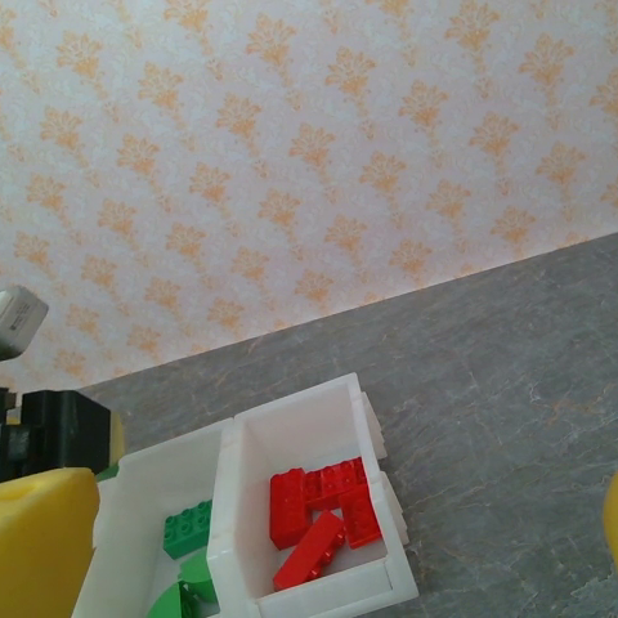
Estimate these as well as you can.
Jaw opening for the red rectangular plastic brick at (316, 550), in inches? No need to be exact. 1 in
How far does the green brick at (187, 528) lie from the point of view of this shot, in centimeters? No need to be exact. 45 cm
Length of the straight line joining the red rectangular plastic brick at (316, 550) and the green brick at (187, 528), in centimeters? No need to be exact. 14 cm
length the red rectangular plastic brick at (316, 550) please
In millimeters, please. 60 mm
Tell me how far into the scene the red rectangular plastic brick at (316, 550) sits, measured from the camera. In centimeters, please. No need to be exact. 37 cm
